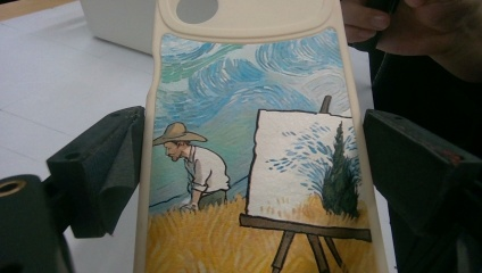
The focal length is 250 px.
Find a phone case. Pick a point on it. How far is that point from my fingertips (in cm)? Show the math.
Where the fingertips would meet: pixel (252, 125), depth ≈ 10.8 cm
Phone case: pixel (258, 205), depth ≈ 7.9 cm
Forward = object depth − fingertip depth = 7.9 − 10.8 = -2.9 cm
Right of the fingertips ≈ 0.1 cm
Down from the fingertips ≈ 2.7 cm
Distance = √(forward² + right² + down²) = √((-2.9)² + 0.1² + 2.7²) = 4.0 cm
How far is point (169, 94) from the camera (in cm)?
9.2
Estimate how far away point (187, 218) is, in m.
0.077
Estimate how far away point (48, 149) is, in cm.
19.6
